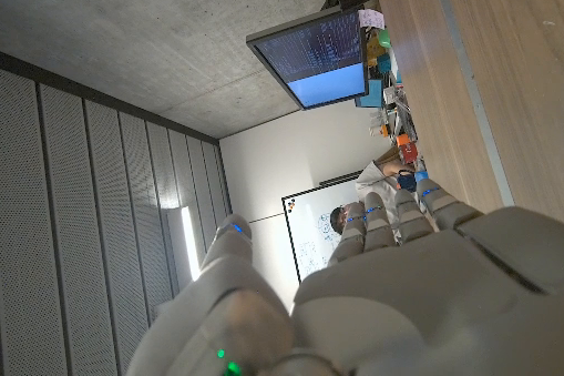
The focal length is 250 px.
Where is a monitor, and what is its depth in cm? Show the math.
Location: (318, 57)
Edge pixels: (272, 75), (363, 46)
Apparent span = √((363 − 272)² + (75 − 46)²) = 96 px
Physical span ≈ 35.7 cm
Depth = focal length × physical span / apparent span = 250 × 35.7 / 96 = 93.0 cm
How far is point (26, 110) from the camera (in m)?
1.147
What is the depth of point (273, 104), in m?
2.222
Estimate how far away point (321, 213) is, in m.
2.030
